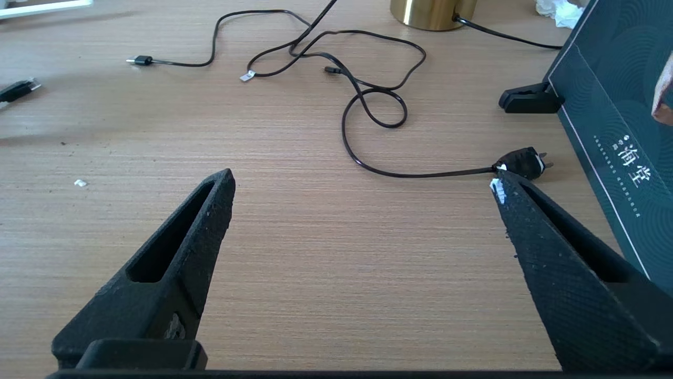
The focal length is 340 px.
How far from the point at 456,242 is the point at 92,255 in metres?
0.314

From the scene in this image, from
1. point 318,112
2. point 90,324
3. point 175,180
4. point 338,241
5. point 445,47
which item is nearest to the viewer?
point 90,324

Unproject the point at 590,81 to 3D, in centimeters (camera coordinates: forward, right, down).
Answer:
(34.0, 25.7, -10.9)

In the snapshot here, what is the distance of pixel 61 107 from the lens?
39.2cm

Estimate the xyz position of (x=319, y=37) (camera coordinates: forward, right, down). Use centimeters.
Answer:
(46.7, -2.1, -20.8)

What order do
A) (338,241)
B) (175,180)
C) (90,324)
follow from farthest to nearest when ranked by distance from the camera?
(175,180)
(338,241)
(90,324)

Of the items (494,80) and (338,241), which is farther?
(494,80)

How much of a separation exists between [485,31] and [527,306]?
356mm

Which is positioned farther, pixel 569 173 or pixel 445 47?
pixel 445 47

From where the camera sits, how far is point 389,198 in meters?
0.324

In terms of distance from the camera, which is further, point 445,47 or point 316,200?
point 445,47

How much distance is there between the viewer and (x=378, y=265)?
28.6 centimetres

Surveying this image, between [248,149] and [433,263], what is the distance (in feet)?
0.697

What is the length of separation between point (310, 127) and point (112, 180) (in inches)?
8.03

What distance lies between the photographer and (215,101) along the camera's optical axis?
0.397 m

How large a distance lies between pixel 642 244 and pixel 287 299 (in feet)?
0.970

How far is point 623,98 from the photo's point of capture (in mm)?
299

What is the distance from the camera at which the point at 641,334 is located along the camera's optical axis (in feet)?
0.208

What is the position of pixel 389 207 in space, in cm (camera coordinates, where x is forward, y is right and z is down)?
(31.8, 5.0, 1.7)

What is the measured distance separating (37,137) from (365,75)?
1.220 feet

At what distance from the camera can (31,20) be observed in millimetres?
490

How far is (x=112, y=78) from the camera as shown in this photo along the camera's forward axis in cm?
42.0

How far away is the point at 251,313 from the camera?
0.264 meters
